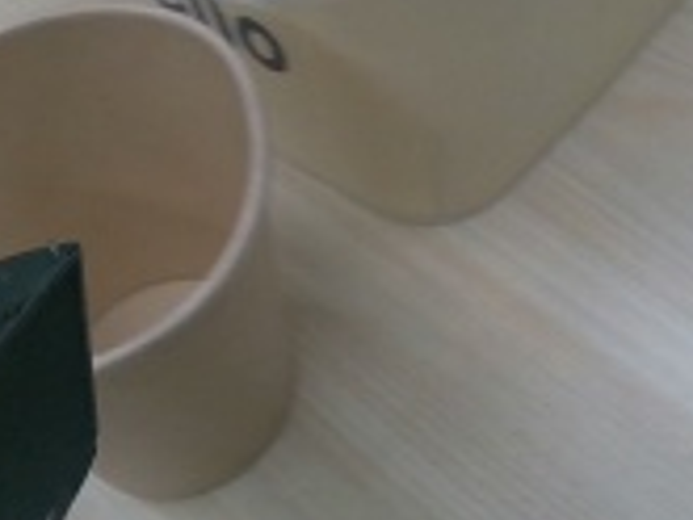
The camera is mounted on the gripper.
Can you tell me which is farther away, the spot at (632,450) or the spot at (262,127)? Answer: the spot at (632,450)
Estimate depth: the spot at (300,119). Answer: about 8.6 inches
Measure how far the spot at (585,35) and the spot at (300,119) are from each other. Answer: about 2.8 inches
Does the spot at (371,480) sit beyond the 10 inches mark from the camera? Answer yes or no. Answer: no
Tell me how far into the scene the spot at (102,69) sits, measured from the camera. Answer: about 6.8 inches
